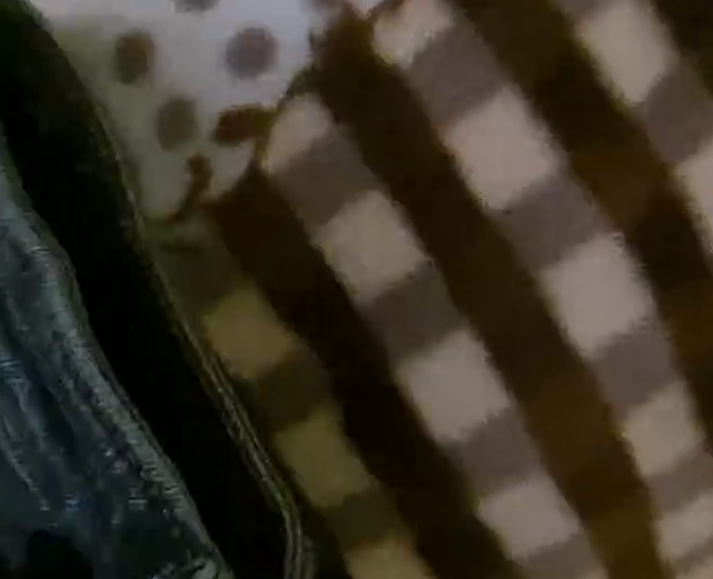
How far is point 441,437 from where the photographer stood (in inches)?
5.87

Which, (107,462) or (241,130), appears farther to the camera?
(241,130)

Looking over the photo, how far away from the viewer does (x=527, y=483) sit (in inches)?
5.79

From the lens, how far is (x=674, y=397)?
140 millimetres

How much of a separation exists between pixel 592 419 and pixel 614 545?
0.031m

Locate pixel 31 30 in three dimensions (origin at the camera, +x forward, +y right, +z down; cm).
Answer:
(14.2, -7.1, -6.3)

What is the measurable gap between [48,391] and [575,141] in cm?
11.8

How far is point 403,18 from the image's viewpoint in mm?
140

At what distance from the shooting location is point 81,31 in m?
0.156

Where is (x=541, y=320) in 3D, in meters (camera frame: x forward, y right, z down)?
(0.143, 0.039, 0.005)

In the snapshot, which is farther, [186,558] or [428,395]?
[428,395]

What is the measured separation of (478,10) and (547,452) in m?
0.093

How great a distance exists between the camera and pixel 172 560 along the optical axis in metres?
0.117

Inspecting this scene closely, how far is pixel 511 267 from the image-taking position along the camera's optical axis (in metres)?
0.142

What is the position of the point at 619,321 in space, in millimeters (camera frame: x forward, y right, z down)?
(140, 56, 5)

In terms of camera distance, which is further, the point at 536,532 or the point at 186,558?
the point at 536,532

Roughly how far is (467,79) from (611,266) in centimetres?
4.7

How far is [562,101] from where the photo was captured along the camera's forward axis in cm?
13.5

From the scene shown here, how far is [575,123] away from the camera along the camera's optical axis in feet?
0.445

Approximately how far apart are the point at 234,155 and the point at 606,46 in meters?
0.085

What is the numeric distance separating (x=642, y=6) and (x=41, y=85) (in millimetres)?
133
